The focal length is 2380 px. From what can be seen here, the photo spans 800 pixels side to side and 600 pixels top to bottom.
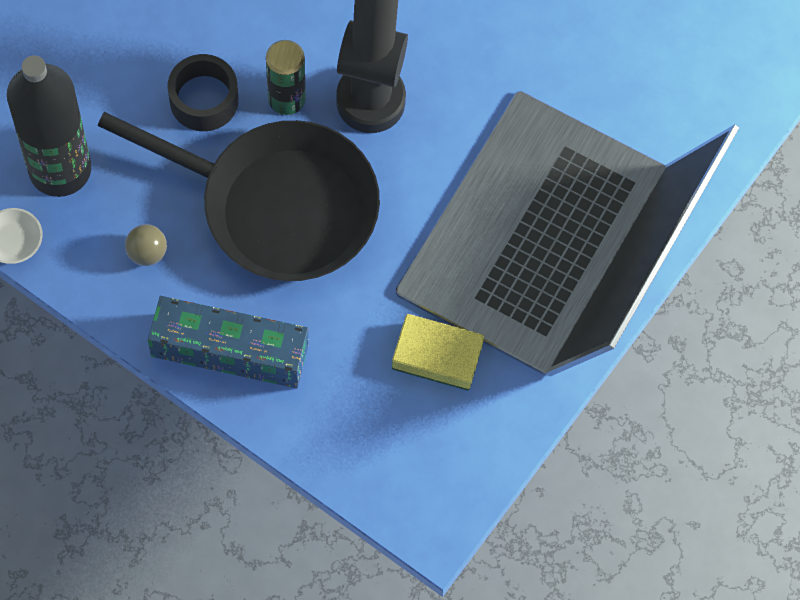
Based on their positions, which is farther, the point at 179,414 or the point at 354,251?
the point at 179,414

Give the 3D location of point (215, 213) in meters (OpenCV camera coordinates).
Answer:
(-0.253, -0.118, 3.256)

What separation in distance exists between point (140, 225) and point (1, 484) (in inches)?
29.81

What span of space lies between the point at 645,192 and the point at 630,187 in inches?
0.86

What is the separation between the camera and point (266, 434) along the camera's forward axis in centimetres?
317.0

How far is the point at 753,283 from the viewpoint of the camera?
13.007 ft

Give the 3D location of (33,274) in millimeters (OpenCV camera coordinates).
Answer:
(-500, -35, 3244)

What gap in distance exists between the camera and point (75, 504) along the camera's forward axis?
3795 mm

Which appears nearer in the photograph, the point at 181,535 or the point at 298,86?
the point at 298,86

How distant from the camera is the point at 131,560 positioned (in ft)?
12.351

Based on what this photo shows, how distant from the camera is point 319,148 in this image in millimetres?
3309

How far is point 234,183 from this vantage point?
3.297m

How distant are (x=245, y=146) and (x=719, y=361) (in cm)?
101.7

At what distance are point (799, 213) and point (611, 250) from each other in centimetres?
84.3

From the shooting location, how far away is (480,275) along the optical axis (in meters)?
3.248

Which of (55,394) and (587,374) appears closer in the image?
(587,374)

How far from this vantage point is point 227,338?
3146 millimetres
